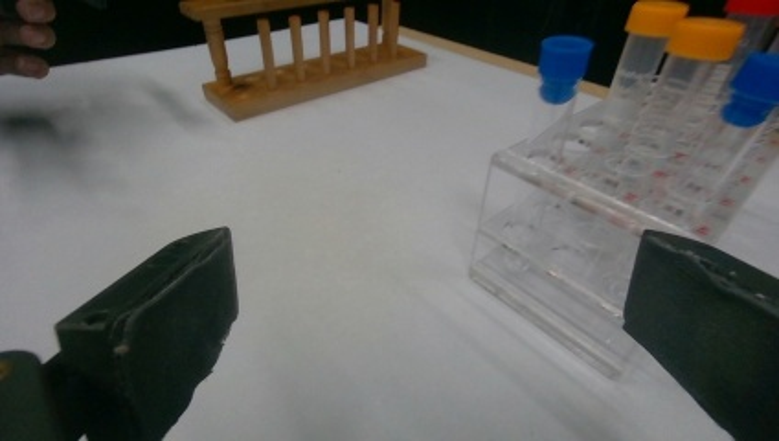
Operator: Depth estimate for the blue cap at (566, 50), please. [inches] No need to be exact.
Robot: 5 inches
Operator: The length of the blue cap at (566, 50) is what in inches? No need to be exact.
Robot: 1 inch
